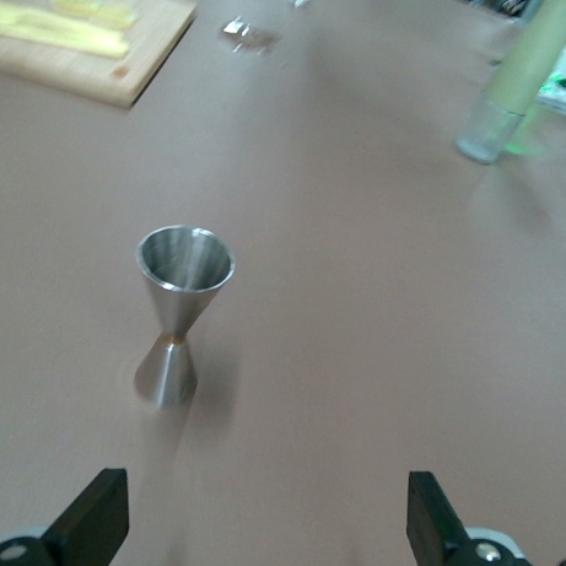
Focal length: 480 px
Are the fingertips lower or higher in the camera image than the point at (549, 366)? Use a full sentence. In the camera image, the fingertips appear lower than the point at (549, 366).
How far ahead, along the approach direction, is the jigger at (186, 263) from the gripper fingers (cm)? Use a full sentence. The approach-axis offset between the TCP and the jigger at (186, 263) is 10.2 cm.
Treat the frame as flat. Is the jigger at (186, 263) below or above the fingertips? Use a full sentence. The jigger at (186, 263) appears above the fingertips in the frame.
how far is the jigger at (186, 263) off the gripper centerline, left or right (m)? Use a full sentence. Compared with the fingertips, the jigger at (186, 263) sits off to the side by 0.052 m left.
